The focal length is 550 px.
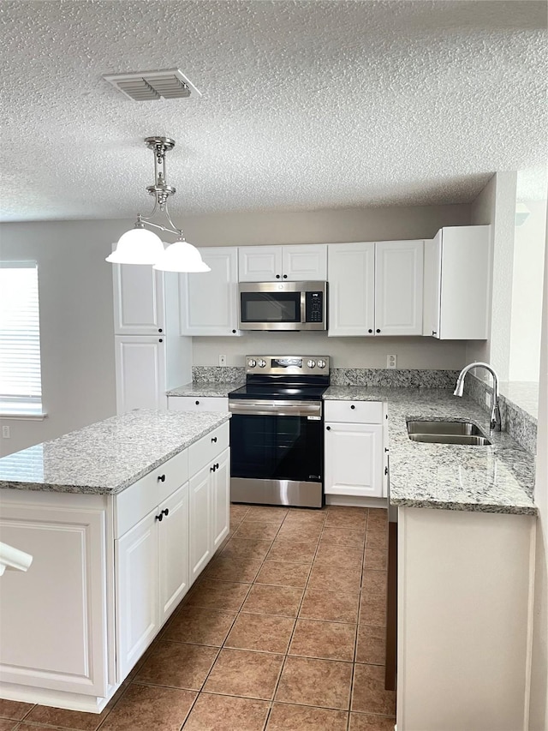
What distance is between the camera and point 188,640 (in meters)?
2.48

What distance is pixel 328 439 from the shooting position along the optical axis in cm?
415

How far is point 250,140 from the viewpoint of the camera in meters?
2.74

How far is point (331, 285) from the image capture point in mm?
4352

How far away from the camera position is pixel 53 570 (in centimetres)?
192

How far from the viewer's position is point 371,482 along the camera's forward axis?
4.11 meters

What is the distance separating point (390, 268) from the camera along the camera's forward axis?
13.9 ft

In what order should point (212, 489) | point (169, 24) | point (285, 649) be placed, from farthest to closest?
point (212, 489), point (285, 649), point (169, 24)

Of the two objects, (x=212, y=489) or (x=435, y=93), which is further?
(x=212, y=489)

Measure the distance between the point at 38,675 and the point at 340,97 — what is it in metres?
2.44

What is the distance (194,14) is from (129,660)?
84.3 inches

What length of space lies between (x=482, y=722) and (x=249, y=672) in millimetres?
908

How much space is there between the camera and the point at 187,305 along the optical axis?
182 inches

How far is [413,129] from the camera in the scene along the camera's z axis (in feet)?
8.43

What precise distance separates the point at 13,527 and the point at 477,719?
1693 mm

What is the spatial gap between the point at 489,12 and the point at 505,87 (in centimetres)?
58

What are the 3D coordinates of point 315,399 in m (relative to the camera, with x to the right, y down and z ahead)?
(0.31, 0.25, 4.09)

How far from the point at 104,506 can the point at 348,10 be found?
1.71 meters

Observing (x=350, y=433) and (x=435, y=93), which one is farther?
(x=350, y=433)

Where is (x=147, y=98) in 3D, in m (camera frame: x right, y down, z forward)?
(-0.49, -1.03, 2.14)

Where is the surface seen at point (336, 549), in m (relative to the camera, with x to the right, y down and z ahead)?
(0.39, 1.16, 3.48)

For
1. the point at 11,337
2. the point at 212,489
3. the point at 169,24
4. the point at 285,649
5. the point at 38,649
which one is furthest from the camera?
the point at 11,337

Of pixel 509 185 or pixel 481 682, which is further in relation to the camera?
pixel 509 185
